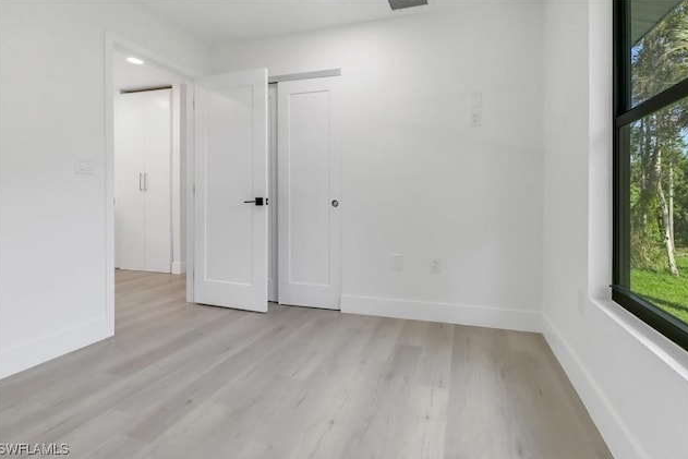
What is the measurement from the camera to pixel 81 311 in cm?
227

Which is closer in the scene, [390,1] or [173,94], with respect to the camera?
[390,1]

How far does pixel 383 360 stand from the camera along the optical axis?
2091 mm

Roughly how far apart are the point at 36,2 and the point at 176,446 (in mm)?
2472

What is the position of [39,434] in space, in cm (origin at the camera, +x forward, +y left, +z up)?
(138, 119, -80)

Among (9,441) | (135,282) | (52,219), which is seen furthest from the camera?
(135,282)

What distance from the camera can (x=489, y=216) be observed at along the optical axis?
2.68m

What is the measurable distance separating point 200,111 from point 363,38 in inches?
61.9

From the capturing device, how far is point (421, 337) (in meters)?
2.47

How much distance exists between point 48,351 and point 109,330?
0.39 meters

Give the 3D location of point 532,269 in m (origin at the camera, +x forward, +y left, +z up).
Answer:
(2.60, -1.38, -0.30)

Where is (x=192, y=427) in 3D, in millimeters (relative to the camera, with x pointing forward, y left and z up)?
(1429, 614, -804)

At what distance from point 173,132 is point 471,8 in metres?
3.81

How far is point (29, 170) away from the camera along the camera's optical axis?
1.97 m

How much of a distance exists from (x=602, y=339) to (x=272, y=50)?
126 inches

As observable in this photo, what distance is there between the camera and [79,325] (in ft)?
7.38

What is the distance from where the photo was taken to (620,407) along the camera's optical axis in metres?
1.26

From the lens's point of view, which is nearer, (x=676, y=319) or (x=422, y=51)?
(x=676, y=319)

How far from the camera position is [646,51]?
1.33 m

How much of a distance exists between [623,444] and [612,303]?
549 millimetres

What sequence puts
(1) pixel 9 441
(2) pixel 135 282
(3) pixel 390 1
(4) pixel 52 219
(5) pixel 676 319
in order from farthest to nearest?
1. (2) pixel 135 282
2. (3) pixel 390 1
3. (4) pixel 52 219
4. (1) pixel 9 441
5. (5) pixel 676 319

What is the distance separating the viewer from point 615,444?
126cm

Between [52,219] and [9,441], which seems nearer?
[9,441]
